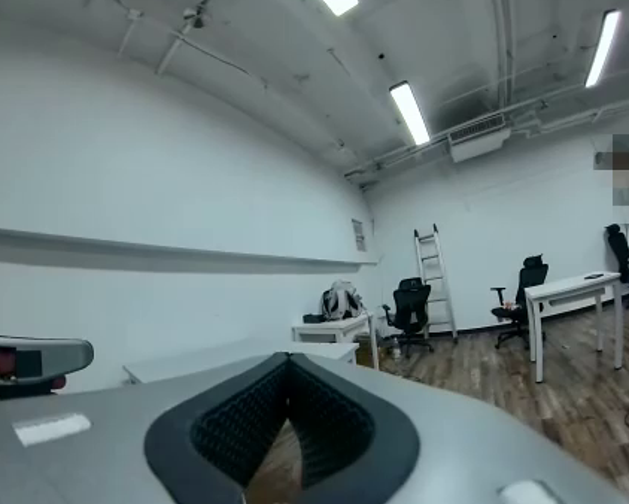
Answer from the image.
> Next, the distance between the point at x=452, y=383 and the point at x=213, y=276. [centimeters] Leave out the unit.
229.0
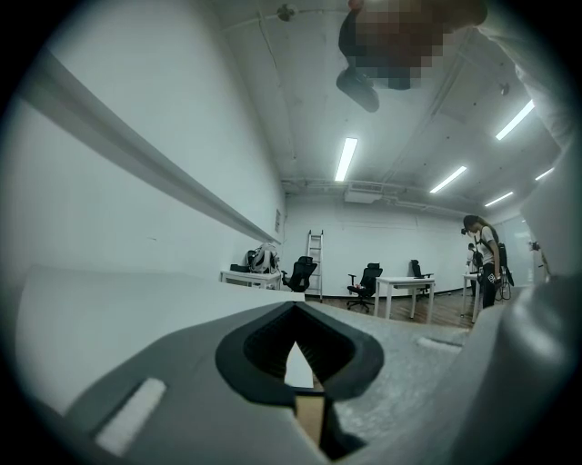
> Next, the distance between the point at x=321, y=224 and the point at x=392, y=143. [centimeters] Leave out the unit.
253.7
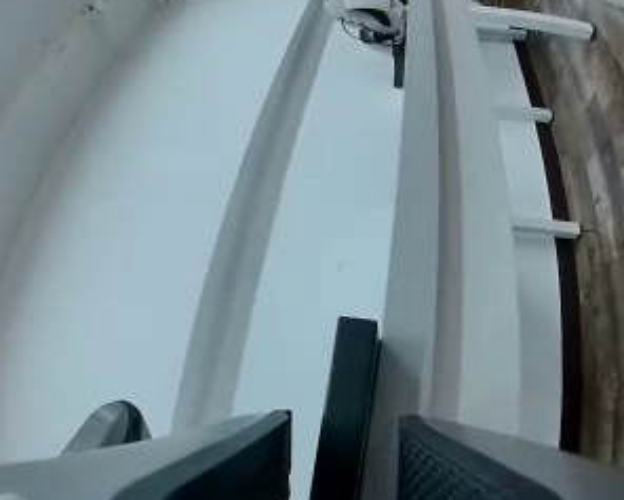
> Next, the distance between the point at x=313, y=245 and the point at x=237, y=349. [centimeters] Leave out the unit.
50.9
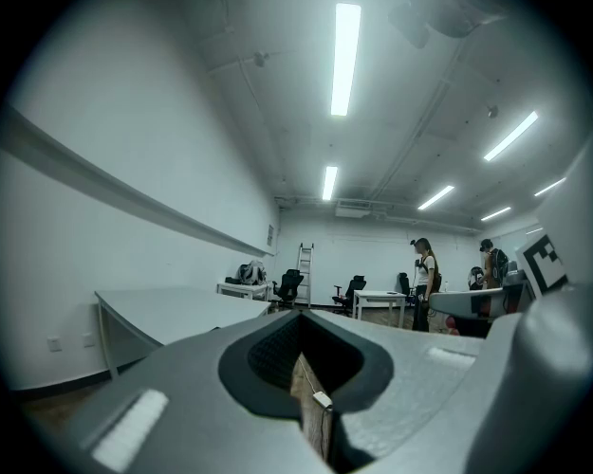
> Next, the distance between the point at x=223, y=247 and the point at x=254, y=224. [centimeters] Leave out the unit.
86.9
